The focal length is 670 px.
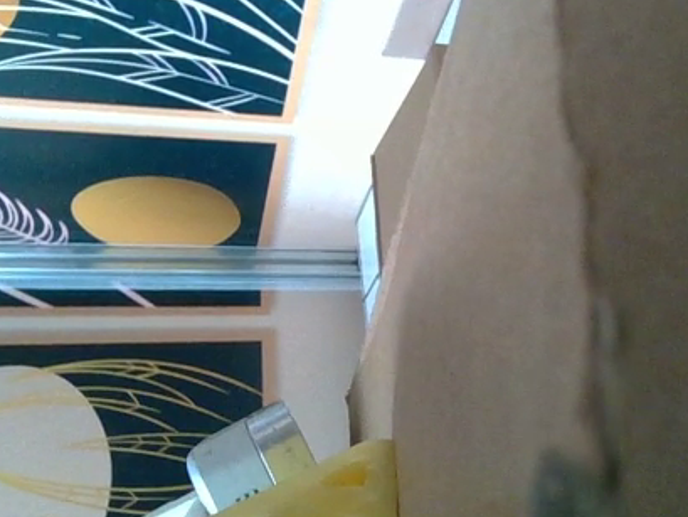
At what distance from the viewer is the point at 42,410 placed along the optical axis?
2.447ft

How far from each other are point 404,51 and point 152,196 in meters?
0.324

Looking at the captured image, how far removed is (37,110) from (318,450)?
18.16 inches

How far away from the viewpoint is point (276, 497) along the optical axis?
7.7 cm

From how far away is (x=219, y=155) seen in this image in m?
0.663

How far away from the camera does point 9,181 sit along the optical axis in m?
0.675

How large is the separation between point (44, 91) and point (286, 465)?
51.9cm

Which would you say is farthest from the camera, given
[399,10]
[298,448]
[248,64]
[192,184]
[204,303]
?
[204,303]

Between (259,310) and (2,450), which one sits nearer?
(2,450)

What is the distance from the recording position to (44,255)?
794 millimetres

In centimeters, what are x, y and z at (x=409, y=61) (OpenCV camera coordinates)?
(5.6, -16.8, 56.0)

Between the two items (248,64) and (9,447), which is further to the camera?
(9,447)

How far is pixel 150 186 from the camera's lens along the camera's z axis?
70.3cm

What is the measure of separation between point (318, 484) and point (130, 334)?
76.3cm

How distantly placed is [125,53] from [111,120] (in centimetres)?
9.0

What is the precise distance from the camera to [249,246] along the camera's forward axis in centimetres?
83.9

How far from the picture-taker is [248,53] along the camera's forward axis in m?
0.539

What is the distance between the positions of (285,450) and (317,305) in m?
0.719

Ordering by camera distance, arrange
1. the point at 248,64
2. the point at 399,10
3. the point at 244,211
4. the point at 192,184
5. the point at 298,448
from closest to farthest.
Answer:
the point at 298,448 < the point at 399,10 < the point at 248,64 < the point at 192,184 < the point at 244,211

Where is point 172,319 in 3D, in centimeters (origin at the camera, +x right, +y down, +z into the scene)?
(-20.5, 7.2, 81.7)

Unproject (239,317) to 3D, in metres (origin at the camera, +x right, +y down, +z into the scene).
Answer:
(-0.128, 0.072, 0.834)

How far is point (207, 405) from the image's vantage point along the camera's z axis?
2.557 feet

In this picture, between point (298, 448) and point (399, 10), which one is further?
point (399, 10)
